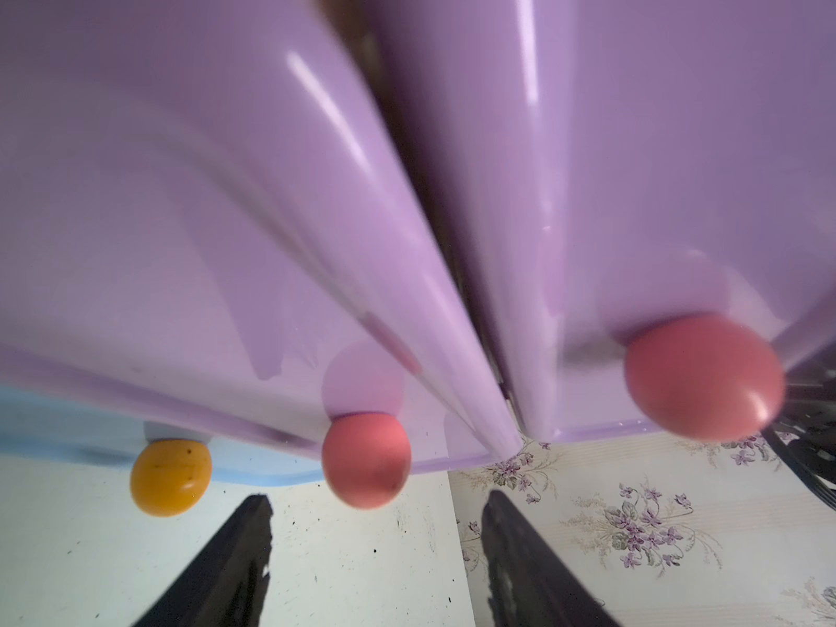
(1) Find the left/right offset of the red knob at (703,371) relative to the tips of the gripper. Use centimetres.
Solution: Right 5.8 cm
